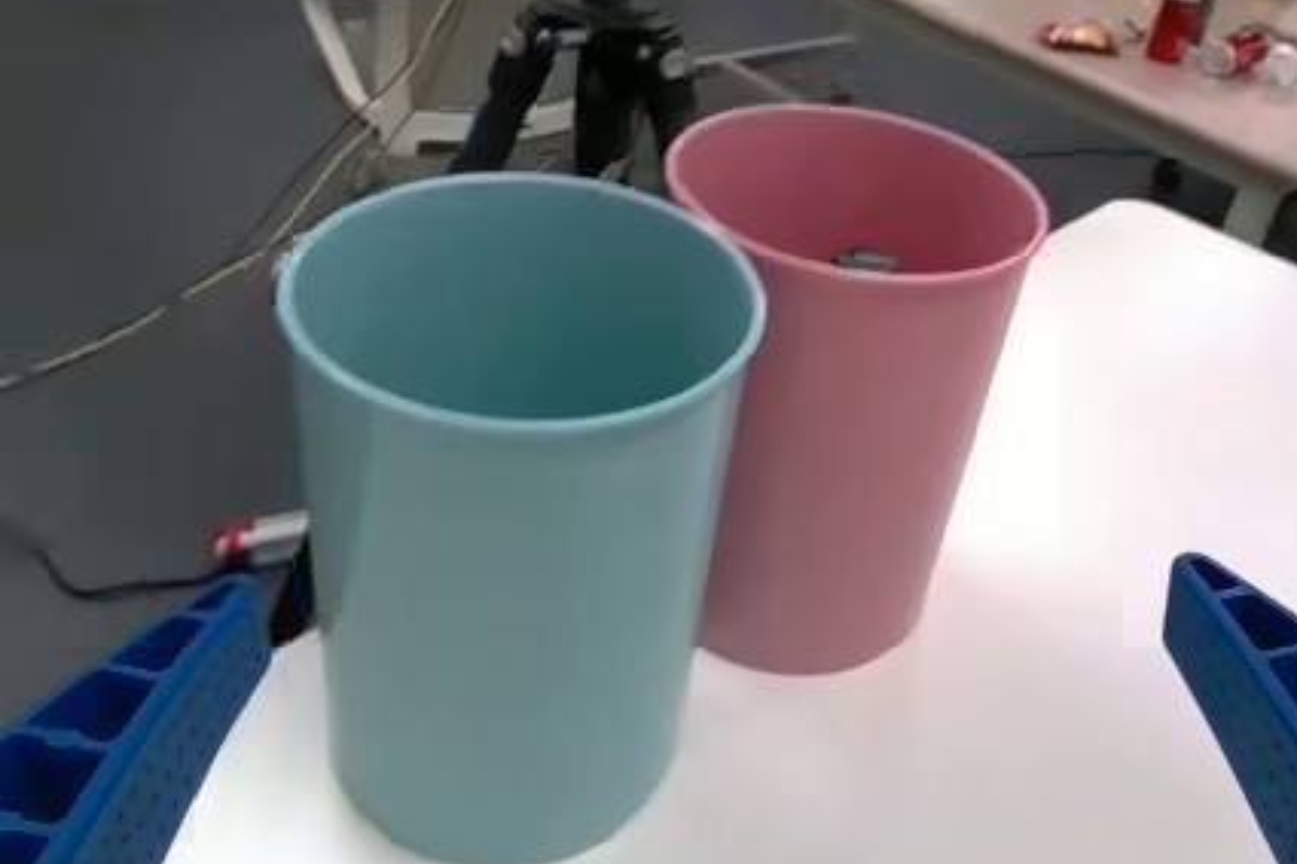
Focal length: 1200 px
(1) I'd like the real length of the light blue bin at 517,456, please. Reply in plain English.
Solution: I'd put the light blue bin at 517,456 at 26.6 cm.
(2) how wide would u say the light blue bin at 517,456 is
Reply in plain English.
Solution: About 13.8 cm.
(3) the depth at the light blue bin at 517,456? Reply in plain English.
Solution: 34.8 cm from the camera.
